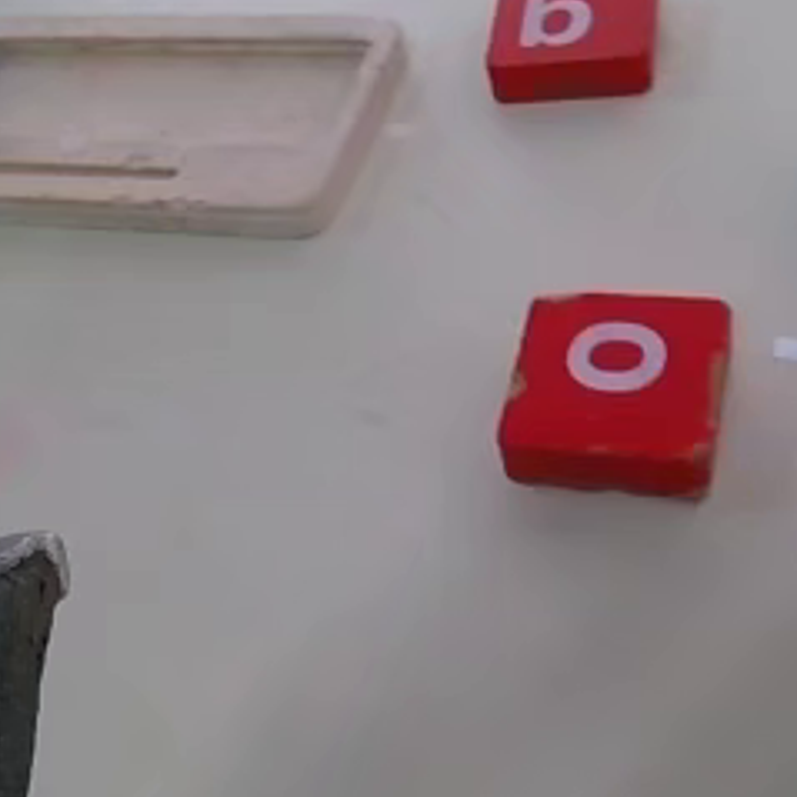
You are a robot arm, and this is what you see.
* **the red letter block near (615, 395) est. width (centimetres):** 2.9
